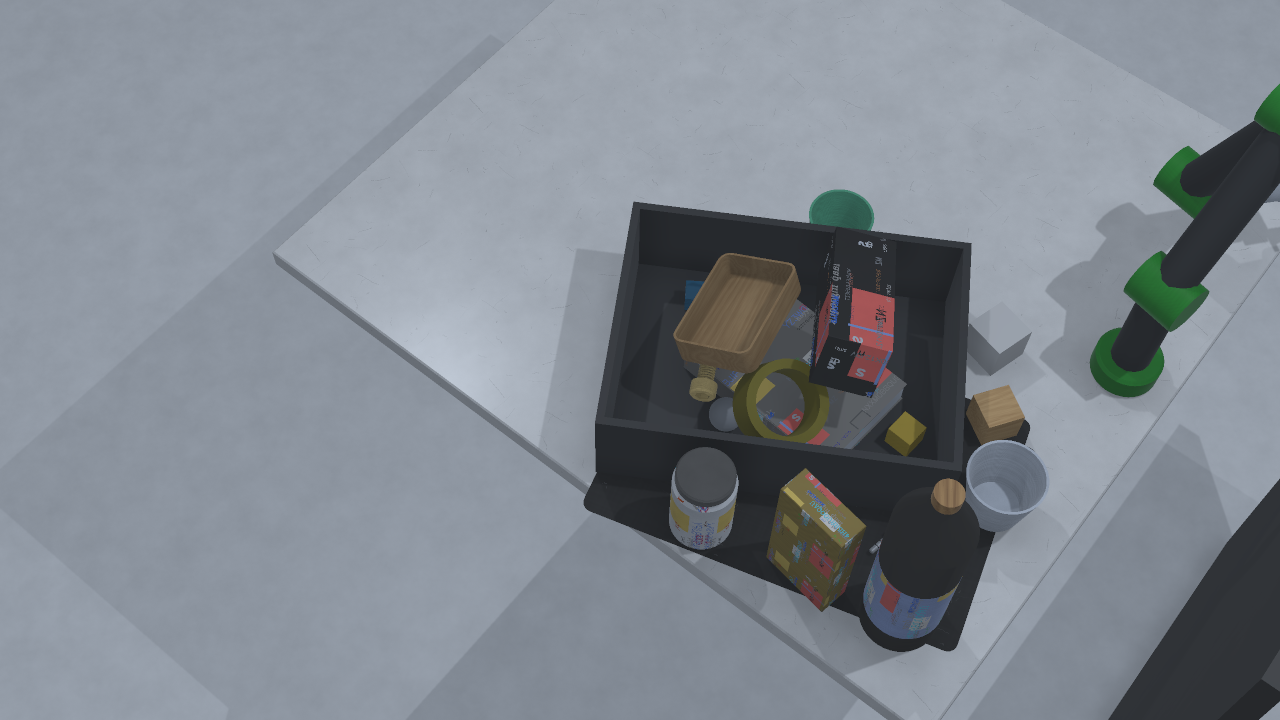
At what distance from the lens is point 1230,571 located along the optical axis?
2223 millimetres

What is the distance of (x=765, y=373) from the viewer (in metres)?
1.778

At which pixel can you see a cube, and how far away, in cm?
(995, 414), 184.3 cm

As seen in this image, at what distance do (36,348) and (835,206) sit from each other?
1.693m

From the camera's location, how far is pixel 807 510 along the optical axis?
1632mm

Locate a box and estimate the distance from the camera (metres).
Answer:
(854, 313), 1.761 metres

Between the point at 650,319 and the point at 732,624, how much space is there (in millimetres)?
924

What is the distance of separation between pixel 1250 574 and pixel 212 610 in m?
1.678

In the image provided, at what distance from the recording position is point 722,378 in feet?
6.137

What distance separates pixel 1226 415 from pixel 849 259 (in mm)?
1404

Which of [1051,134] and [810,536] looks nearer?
[810,536]

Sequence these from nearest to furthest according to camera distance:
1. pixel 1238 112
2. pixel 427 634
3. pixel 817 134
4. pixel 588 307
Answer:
1. pixel 588 307
2. pixel 817 134
3. pixel 427 634
4. pixel 1238 112

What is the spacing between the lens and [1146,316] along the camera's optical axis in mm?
1792

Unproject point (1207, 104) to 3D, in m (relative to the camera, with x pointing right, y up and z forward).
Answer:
(1.170, 0.527, 3.298)

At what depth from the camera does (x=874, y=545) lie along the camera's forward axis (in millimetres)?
1799

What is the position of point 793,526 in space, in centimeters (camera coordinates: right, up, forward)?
(16.1, -17.5, 167.9)

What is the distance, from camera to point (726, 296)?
187.7cm

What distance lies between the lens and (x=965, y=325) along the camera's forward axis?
5.956 feet

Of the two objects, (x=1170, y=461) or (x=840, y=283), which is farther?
(x=1170, y=461)
